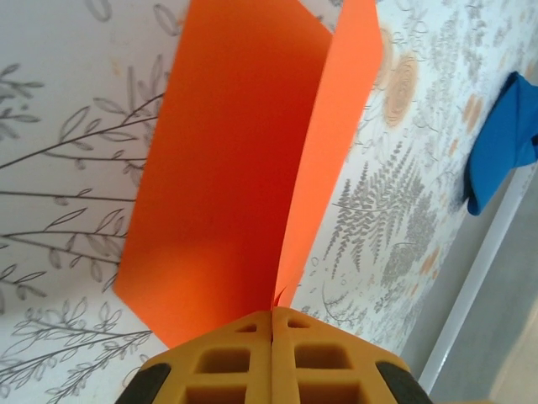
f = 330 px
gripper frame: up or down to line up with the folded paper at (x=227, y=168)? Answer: Up.
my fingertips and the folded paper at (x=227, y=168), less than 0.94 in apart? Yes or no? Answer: No.
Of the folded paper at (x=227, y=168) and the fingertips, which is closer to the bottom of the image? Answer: The fingertips.
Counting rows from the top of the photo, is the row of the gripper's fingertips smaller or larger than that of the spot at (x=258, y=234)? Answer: Larger.
